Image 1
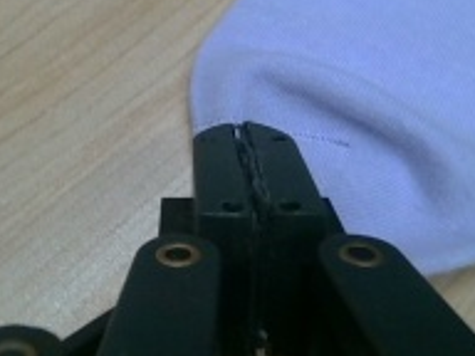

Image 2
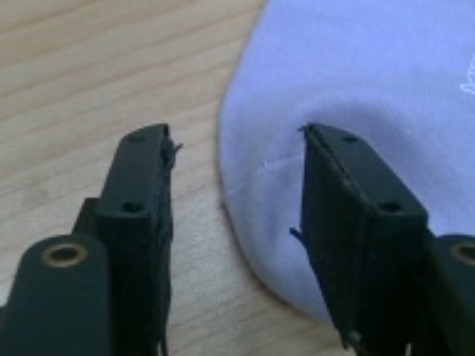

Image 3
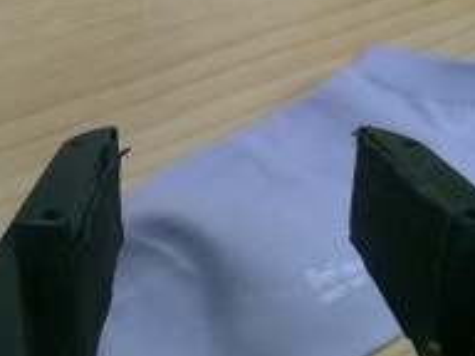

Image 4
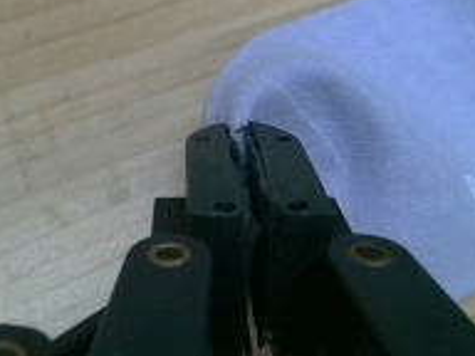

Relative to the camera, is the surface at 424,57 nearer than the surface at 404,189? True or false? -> False.
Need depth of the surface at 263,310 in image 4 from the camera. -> 3.3 inches.
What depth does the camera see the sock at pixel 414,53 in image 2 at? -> 6.0 inches.
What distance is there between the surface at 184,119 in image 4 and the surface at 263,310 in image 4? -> 2.9 inches.
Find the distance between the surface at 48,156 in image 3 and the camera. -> 7.0 inches.
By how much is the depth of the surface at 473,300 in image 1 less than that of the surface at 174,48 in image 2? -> 1.3 inches.
